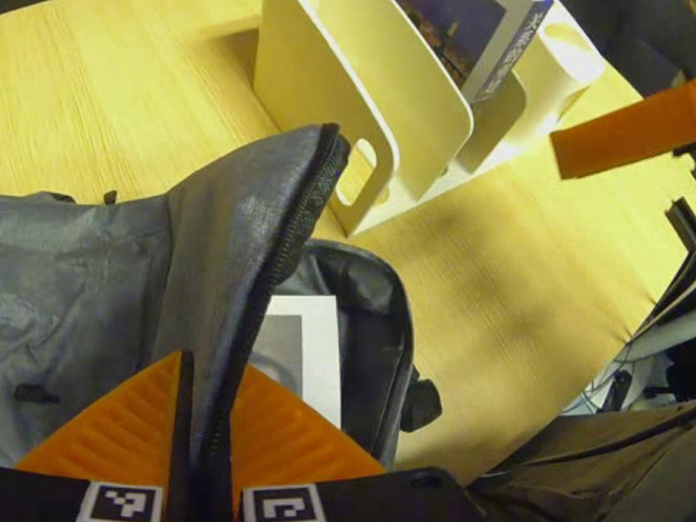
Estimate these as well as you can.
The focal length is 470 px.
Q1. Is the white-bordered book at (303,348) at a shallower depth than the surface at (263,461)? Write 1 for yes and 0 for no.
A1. 0

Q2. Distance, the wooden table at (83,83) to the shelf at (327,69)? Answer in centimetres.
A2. About 29.8 cm.

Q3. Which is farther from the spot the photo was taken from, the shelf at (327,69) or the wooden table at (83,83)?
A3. The wooden table, I'd say.

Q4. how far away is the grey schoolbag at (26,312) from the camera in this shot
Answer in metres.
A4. The depth is 0.277 m.

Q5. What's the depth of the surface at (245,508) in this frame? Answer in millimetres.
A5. 72 mm from the camera.

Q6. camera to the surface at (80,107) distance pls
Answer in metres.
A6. It's roughly 0.397 m from the lens.

